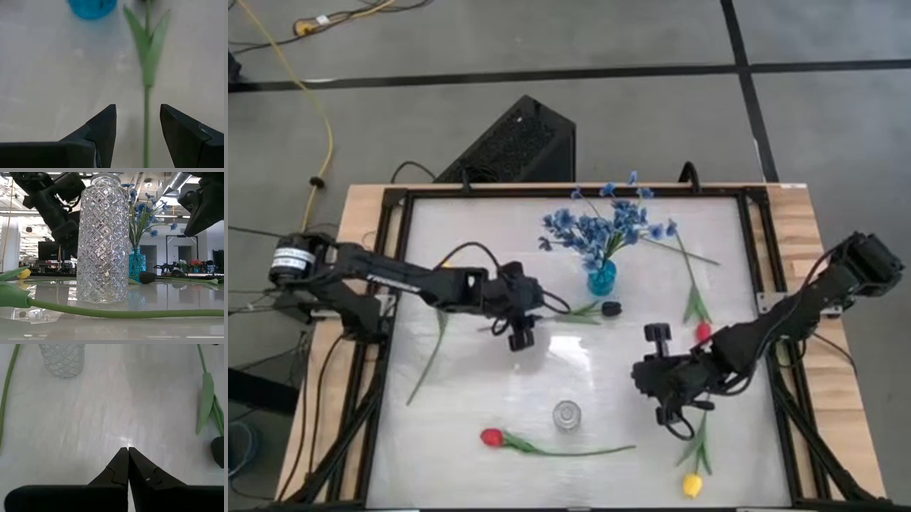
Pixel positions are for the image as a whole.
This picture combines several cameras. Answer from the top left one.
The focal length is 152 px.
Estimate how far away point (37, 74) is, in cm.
18.0
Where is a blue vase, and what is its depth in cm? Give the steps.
Pixel: (92, 7)
Edges: (72, 10), (113, 10)
Size in pixels = 113 - 72 = 41 px
True size ~ 5.2 cm
Distance from the camera = focal length * true size / size in pixels = 152 * 5.2 / 41 = 19.3 cm
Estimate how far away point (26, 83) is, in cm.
17.7
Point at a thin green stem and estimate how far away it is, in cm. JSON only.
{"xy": [147, 116], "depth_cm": 15.8}
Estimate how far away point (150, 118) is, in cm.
15.7
